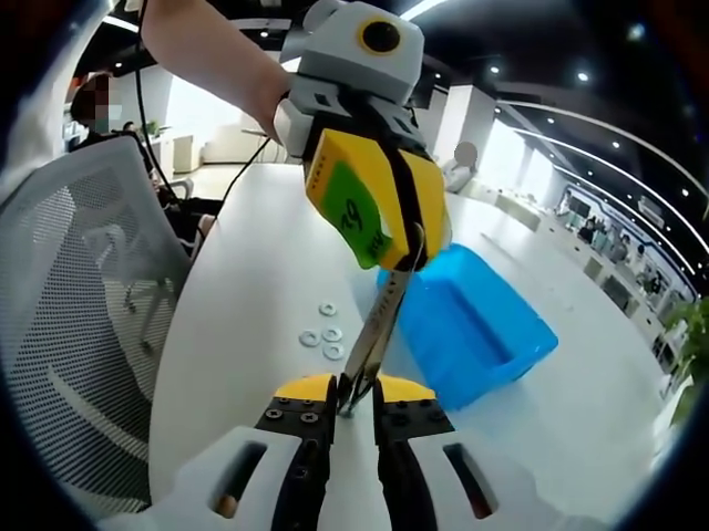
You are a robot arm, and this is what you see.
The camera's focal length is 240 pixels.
- Is the spot at (330, 155) at a shallower depth than the spot at (167, 240)? Reply YES or NO.
- YES
- i need the depth for the spot at (283, 289)
Reply in plain English.
- That's 206 millimeters.
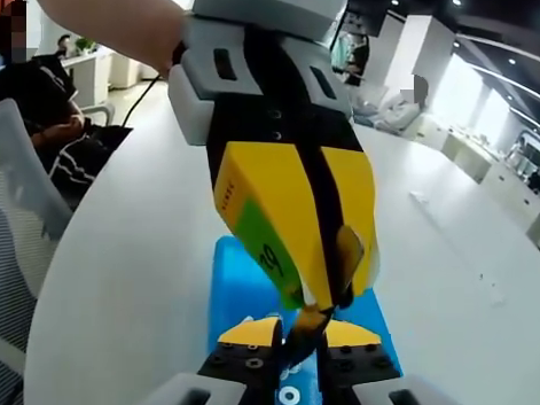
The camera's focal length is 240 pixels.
- Is the spot at (208, 43) at a shallower depth than the spot at (451, 116)? Reply YES or NO.
- YES
- i need the depth for the spot at (93, 216)
Reply in plain English.
- That's 229 millimeters.
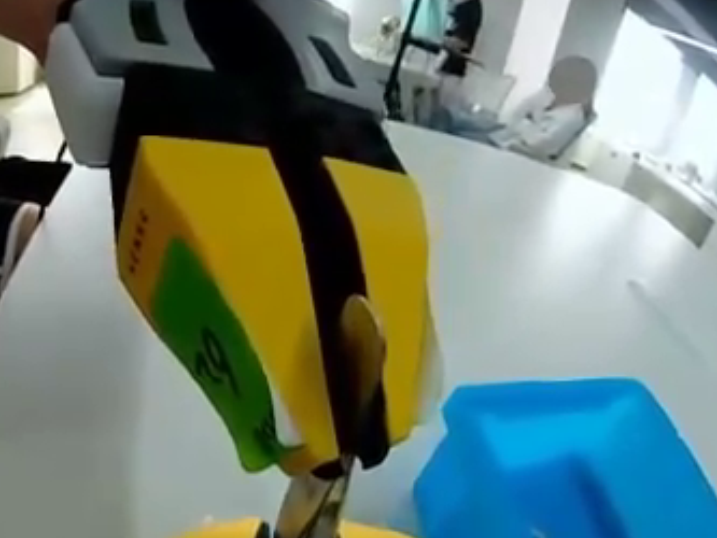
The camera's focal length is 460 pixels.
- Is the spot at (638, 429) at a shallower depth than the spot at (560, 298)? Reply YES or NO.
- YES
- i need the depth for the spot at (644, 57)
Reply in plain English.
- That's 3764 millimeters.
